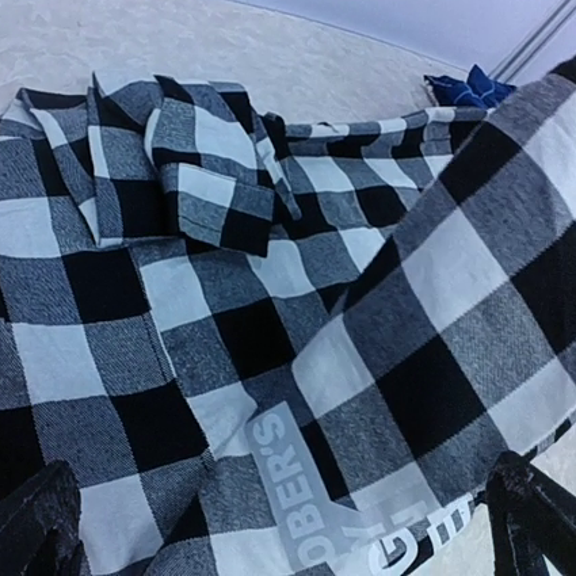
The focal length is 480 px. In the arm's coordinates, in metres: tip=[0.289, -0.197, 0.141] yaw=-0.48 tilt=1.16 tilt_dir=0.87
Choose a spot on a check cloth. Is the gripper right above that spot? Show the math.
Check cloth: pixel (102, 213)
Where the gripper would land: (152, 523)
Offset right in the image ≈ -0.049 m
Offset up in the image ≈ 0.150 m
Image right, in the arm's axes = (cos(yaw), sin(yaw)) = (cos(-0.48), sin(-0.48)) = (0.887, -0.462)
Image up, in the arm's axes = (-sin(yaw), cos(yaw)) = (0.462, 0.887)
Move = offset right × image right + offset up × image up = -0.049 × (0.887, -0.462) + 0.150 × (0.462, 0.887) = (0.026, 0.156) m
Target = tip + move = (0.289, -0.197) + (0.026, 0.156) = (0.315, -0.041) m
Length of the move = √(0.026² + 0.156²) = 0.158 m
Lined up (within 0.02 m)? 0.158 ≥ 0.02, so no
